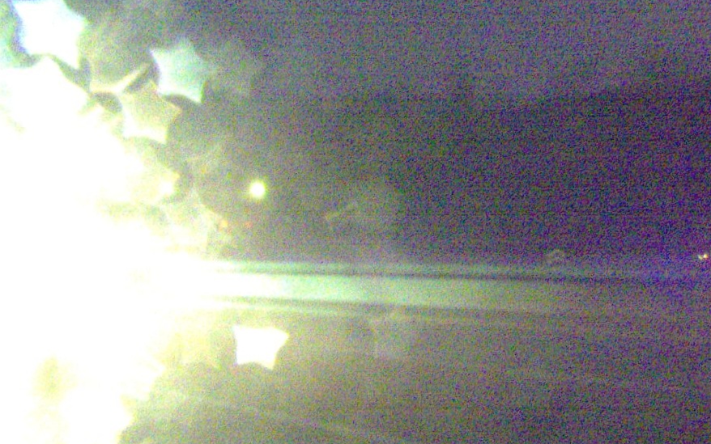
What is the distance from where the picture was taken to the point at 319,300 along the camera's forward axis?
68.1 ft

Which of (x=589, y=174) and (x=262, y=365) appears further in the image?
(x=589, y=174)

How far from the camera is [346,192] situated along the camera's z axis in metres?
67.8

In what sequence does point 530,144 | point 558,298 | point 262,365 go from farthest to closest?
point 530,144 → point 558,298 → point 262,365

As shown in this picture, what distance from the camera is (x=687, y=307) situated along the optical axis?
44.7 ft

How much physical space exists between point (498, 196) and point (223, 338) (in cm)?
3895

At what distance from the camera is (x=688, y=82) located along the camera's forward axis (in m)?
48.9

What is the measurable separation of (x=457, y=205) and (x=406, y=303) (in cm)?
3901

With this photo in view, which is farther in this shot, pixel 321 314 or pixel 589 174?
pixel 589 174

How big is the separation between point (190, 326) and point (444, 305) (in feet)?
17.8

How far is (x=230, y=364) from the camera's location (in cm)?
1114

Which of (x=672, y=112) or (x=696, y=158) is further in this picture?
(x=672, y=112)

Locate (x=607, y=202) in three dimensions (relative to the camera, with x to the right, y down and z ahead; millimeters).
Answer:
(15081, -1151, 47282)

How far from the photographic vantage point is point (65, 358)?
11.9m

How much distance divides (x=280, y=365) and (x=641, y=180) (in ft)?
124

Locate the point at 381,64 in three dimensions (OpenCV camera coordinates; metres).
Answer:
(0.06, -0.34, 1.79)

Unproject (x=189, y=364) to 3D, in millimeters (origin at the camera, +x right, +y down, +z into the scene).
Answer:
(-2218, 1875, 11062)

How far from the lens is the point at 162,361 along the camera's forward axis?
11411mm

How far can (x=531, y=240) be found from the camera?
4798cm

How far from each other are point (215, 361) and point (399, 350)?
9.15 ft

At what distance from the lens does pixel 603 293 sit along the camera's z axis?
14.8 meters

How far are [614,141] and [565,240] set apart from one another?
770 centimetres

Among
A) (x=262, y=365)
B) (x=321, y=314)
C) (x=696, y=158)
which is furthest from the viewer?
(x=696, y=158)
